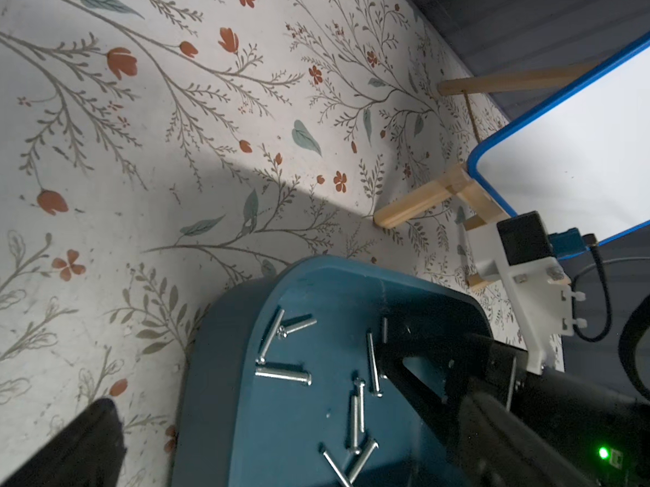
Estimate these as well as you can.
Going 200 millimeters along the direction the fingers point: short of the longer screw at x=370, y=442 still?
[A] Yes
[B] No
[B] No
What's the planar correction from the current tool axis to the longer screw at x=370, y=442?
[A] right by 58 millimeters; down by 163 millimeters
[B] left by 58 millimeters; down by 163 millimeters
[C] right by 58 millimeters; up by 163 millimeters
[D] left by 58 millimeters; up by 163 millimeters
[A] right by 58 millimeters; down by 163 millimeters
